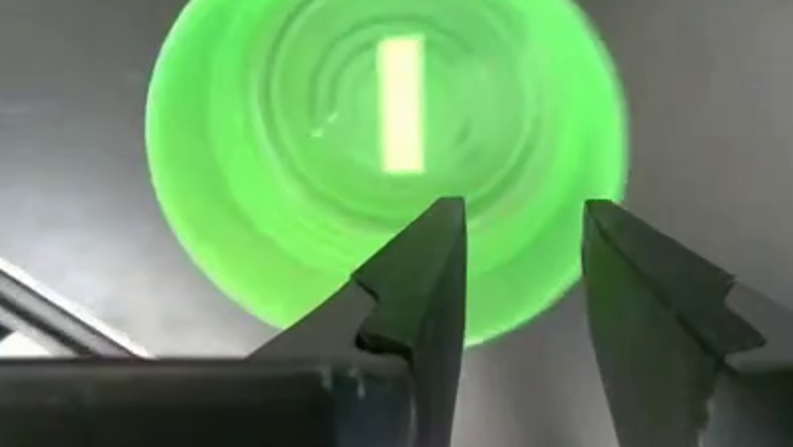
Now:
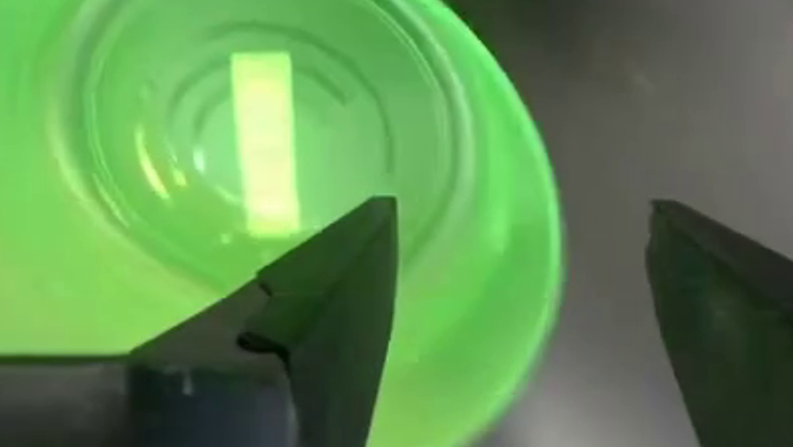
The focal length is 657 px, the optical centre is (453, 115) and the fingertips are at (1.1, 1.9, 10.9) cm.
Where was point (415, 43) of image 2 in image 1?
[509, 32]
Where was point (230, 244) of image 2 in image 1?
[374, 185]
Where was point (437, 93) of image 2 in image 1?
[525, 72]
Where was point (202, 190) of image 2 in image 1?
[354, 147]
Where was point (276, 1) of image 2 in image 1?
out of view
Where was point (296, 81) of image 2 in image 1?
[418, 53]
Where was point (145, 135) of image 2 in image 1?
[315, 104]
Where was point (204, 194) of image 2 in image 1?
[356, 150]
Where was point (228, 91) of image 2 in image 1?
[372, 66]
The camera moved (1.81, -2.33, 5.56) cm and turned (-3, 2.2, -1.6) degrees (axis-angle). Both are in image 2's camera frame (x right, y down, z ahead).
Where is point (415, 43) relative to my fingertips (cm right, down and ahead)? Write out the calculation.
Same point in image 1: (509, 32)
Lens distortion: small
With the camera's turn undone = (509, 32) rotated by (3, -2.2, 1.6) degrees = (487, -2)
Shift in x = 487 - 415 = 72 px
Pixels from centre = 487 - 453 = 34 px
Depth = (focal length * move right - pixels from centre * move ahead) / shift = (657 * 1.81 - 34 * 5.56) / 72 = (1189.17 - 189.04) / 72 = 1000.13 / 72 = 13.9 cm
Right of the camera = (x - centre x) * depth / focal length = (415 - 453) * 13.9 / 657 = -0.8 cm
Down from the camera = (y - centre y) * depth / focal length = (43 - 115) * 13.9 / 657 = -1.5 cm
From the fingertips = (right, down, depth) - fingertips = (-0.8, -1.5, 13.9) - (1.1, 1.9, 10.9) = (-1.9, -3.4, 3.0) cm
Is that point where the fingertips would close? no
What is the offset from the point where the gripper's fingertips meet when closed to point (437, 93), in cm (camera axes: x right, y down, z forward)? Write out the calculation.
Same point in image 1: (525, 72)
Lens distortion: small
With the camera's turn undone = (525, 72) rotated by (3, -2.2, 1.6) degrees = (501, 39)
Shift in x = 501 - 437 = 64 px
Pixels from centre = 501 - 453 = 48 px
Depth = (focal length * move right - pixels from centre * move ahead) / shift = (657 * 1.81 - 48 * 5.56) / 64 = (1189.17 - 266.88) / 64 = 922.29 / 64 = 14.4 cm
Right of the camera = (x - centre x) * depth / focal length = (437 - 453) * 14.4 / 657 = -0.4 cm
Down from the camera = (y - centre y) * depth / focal length = (93 - 115) * 14.4 / 657 = -0.5 cm
From the fingertips = (right, down, depth) - fingertips = (-0.4, -0.5, 14.4) - (1.1, 1.9, 10.9) = (-1.5, -2.4, 3.5) cm
Is that point where the fingertips would close? no
